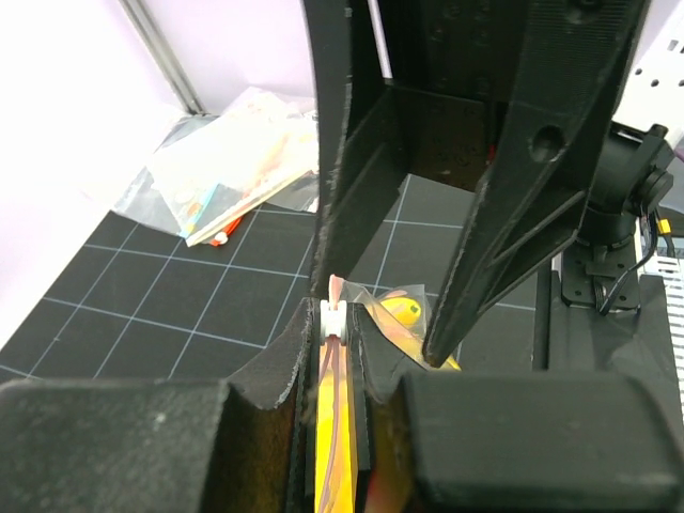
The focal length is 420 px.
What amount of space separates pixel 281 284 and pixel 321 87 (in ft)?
1.359

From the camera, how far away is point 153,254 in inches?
25.18

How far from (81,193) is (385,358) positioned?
2.567 feet

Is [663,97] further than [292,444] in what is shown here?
Yes

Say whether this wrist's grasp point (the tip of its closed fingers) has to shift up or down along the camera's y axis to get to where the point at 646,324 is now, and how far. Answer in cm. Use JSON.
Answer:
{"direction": "down", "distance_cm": 4.5}

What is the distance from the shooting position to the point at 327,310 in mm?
143

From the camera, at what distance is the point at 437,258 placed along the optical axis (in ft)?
1.678

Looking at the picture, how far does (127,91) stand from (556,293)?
31.35 inches

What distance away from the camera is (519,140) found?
11.1 centimetres

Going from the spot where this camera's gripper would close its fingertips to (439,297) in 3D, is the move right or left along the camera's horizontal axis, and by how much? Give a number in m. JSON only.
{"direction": "right", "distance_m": 0.035}

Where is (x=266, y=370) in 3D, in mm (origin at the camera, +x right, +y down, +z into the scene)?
(-15, 22, 83)

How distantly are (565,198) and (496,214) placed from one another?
0.135 ft

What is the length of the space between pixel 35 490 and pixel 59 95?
81.9 centimetres

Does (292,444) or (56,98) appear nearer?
(292,444)

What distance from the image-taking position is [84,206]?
719mm

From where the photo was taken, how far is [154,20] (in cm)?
78.0

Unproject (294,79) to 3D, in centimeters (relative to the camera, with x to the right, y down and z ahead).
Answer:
(-9.2, -33.9, 79.1)

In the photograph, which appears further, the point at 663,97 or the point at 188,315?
the point at 188,315

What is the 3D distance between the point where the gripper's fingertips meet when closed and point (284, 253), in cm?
43.3

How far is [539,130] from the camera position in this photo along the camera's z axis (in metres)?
0.107

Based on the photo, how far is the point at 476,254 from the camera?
12.8 cm

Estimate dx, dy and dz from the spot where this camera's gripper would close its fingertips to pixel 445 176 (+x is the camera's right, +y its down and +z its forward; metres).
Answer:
(0.049, -0.055, 0.040)

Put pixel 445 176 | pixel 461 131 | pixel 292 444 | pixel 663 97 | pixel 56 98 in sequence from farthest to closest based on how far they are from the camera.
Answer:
pixel 56 98, pixel 663 97, pixel 445 176, pixel 461 131, pixel 292 444

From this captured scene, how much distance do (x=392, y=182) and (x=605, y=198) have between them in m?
0.287

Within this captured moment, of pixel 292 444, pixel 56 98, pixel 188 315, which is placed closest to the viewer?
pixel 292 444

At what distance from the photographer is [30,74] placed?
2.050 ft

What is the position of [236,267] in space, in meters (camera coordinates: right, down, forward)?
(-0.147, 0.012, 0.581)
